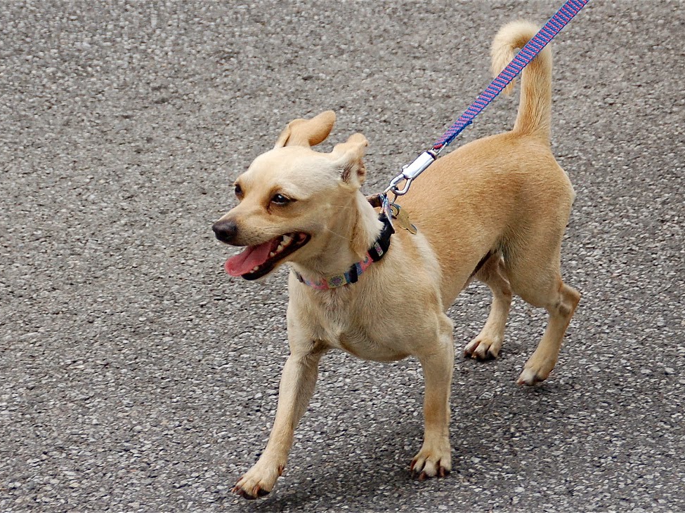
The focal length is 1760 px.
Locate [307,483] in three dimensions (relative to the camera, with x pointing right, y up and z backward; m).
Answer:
(-0.13, -0.83, -6.41)

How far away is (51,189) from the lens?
34.9 feet

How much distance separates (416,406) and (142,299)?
2.10 m

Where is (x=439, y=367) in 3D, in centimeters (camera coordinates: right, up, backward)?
(34, -38, -610)

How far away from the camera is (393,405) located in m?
7.28

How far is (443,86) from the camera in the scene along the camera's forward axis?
12314 millimetres

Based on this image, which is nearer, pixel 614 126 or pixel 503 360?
pixel 503 360

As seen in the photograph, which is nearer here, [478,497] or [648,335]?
[478,497]

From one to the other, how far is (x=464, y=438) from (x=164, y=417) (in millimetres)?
1291

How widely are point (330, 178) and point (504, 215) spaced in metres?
1.58

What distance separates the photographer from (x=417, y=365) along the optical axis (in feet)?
25.6

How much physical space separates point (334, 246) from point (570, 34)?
27.1 ft

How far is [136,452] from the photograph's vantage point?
688 cm

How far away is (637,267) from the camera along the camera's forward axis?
8.90 meters

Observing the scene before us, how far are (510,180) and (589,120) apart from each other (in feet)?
16.1

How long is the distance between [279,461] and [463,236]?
3.64ft

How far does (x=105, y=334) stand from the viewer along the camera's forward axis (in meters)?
8.36

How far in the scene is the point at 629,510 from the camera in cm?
596

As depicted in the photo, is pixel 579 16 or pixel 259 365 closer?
pixel 259 365

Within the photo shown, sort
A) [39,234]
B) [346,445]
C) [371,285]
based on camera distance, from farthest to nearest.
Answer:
1. [39,234]
2. [346,445]
3. [371,285]

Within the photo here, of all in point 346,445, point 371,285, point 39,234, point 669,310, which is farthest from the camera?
point 39,234

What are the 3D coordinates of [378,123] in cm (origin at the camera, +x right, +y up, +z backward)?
(24, 87, -1159)

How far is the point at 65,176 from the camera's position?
35.6ft
